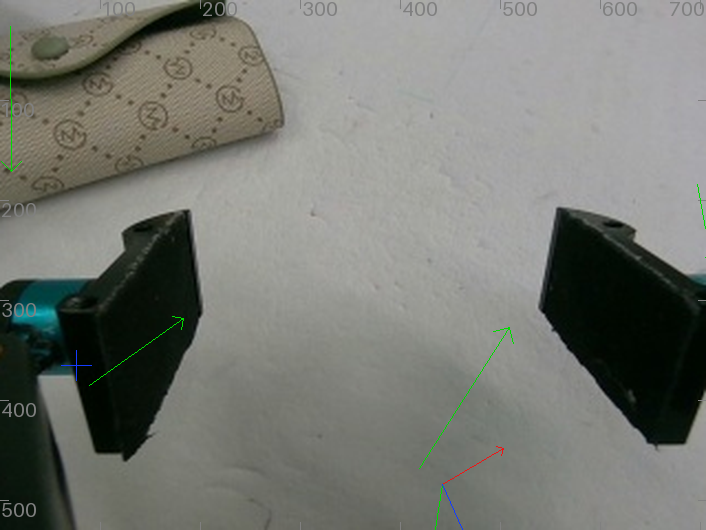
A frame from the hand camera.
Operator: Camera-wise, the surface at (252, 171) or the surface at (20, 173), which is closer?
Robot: The surface at (20, 173).
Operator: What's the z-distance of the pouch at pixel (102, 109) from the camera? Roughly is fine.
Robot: 138 millimetres.
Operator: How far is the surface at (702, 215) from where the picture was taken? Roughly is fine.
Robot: 160 millimetres.
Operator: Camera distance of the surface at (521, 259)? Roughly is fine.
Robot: 146 millimetres.
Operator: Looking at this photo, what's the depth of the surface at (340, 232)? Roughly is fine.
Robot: 148 millimetres.
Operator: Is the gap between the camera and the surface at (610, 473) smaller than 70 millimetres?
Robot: No.
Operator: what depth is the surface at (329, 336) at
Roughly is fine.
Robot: 128 millimetres.
